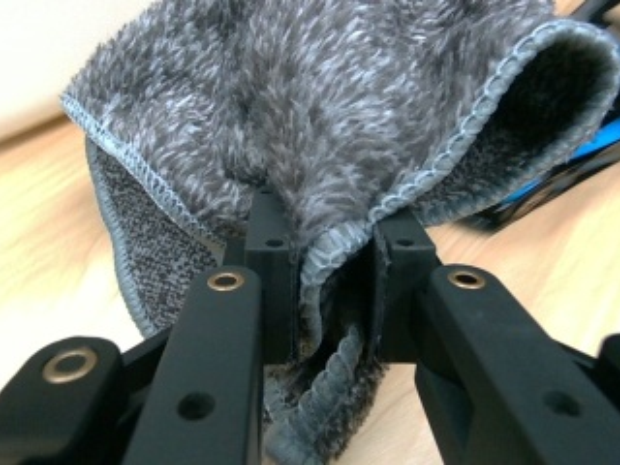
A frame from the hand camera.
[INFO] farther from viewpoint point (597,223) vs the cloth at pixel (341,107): point (597,223)
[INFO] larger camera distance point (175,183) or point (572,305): point (572,305)
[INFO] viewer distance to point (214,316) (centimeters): 6.7
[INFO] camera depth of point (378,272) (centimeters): 8.8
